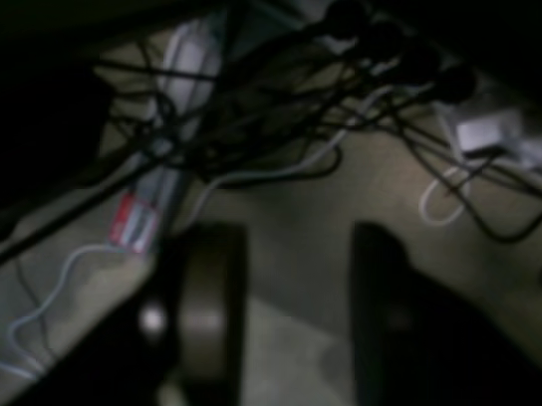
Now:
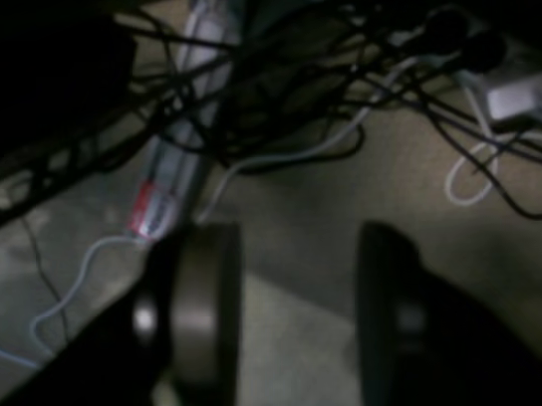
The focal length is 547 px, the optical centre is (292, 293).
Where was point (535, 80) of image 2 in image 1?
[501, 115]
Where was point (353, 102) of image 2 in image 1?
[331, 124]
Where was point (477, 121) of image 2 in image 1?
[450, 147]
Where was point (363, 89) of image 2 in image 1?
[339, 113]
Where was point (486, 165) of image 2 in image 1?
[458, 188]
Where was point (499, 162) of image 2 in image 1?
[471, 186]
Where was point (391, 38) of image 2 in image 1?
[367, 68]
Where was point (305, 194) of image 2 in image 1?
[284, 210]
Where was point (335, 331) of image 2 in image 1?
[311, 342]
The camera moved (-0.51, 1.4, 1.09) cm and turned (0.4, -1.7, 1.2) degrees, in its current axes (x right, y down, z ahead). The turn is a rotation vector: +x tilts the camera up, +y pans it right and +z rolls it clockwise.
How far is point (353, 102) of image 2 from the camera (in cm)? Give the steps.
Match in image 1: (331, 124)
Lens distortion: small
With the camera's turn undone = (331, 124) rotated by (-0.4, 1.7, -1.2) degrees = (344, 127)
Disparity in y = 127 - 102 = 25 px
Pixels from centre = 127 - 293 = -166 px
Depth = (focal length * move down - pixels from centre * move ahead) / disparity = (547 * 1.4 - (-166) * 1.09) / 25 = (765.8 - (-180.94)) / 25 = 946.74 / 25 = 37.9 cm
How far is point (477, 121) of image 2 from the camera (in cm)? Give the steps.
Match in image 1: (450, 147)
Lens distortion: small
With the camera's turn undone = (450, 147) rotated by (-0.4, 1.7, -1.2) degrees = (464, 146)
Disparity in y = 146 - 121 = 25 px
Pixels from centre = 146 - 293 = -147 px
Depth = (focal length * move down - pixels from centre * move ahead) / disparity = (547 * 1.4 - (-147) * 1.09) / 25 = (765.8 - (-160.23)) / 25 = 926.03 / 25 = 37.0 cm
